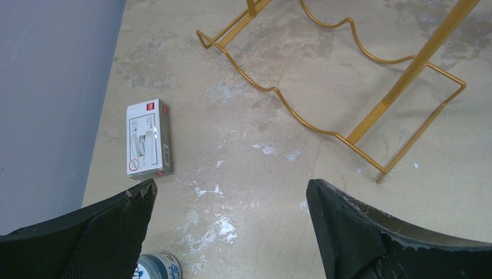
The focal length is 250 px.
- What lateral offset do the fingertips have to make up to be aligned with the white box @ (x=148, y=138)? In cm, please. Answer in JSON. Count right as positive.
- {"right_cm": -13.6}
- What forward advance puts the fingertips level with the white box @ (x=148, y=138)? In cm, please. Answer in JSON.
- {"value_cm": 16.1}
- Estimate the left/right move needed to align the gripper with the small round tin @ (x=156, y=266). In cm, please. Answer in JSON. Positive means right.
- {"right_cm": -9.8}
